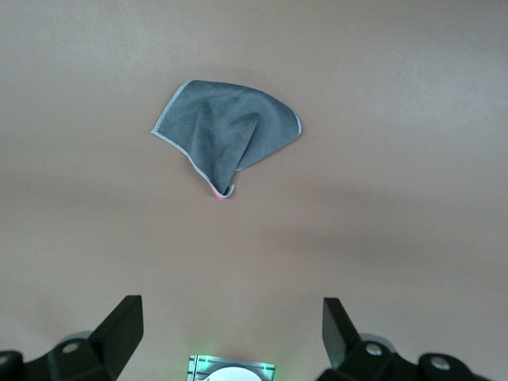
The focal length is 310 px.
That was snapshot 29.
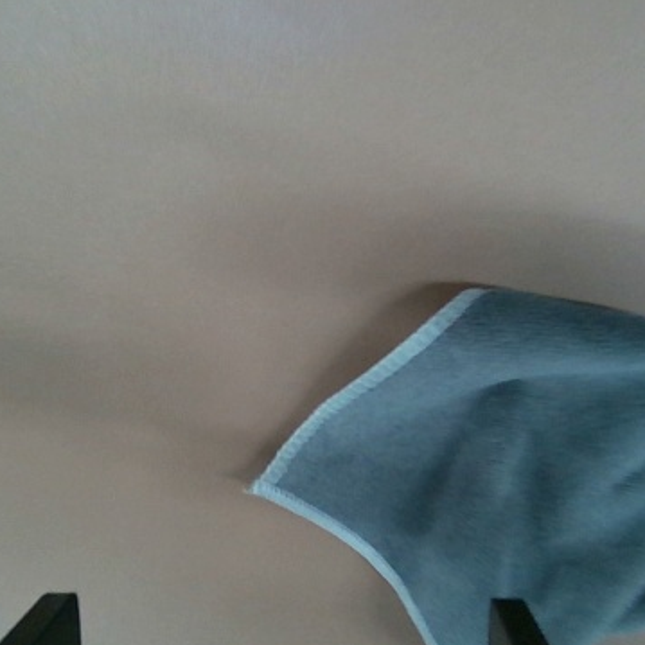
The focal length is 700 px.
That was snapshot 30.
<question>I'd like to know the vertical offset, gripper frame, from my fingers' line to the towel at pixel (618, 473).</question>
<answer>2mm up.</answer>
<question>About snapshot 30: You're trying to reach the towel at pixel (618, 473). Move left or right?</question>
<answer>That's right.</answer>
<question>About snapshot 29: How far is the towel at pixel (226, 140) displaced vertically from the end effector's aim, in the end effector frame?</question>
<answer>That's 106mm up, gripper frame.</answer>
